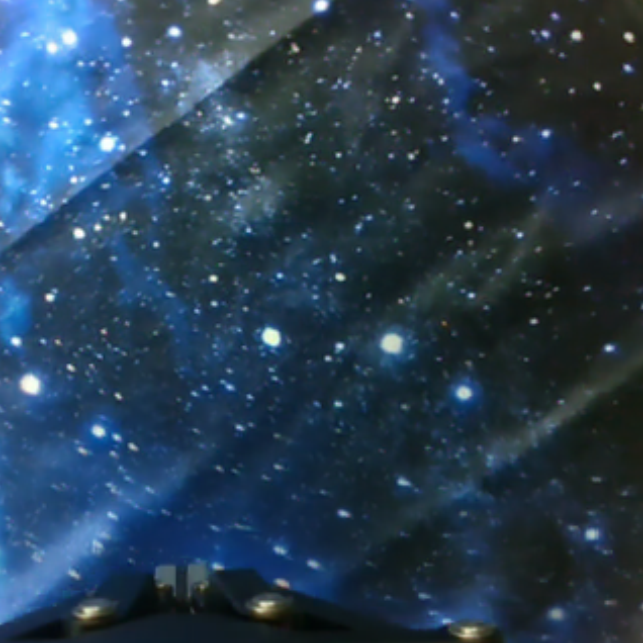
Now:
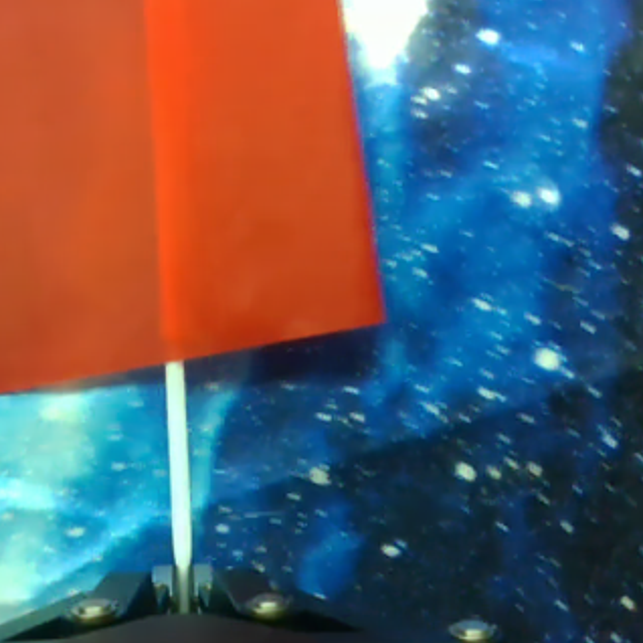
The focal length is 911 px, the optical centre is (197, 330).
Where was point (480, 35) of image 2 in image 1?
out of view
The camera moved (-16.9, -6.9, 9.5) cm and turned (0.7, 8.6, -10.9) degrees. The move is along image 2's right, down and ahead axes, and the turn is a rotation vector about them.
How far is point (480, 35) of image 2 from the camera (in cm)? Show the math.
Same point in image 1: out of view, so can't triangulate
Depth ≈ 31.9 cm
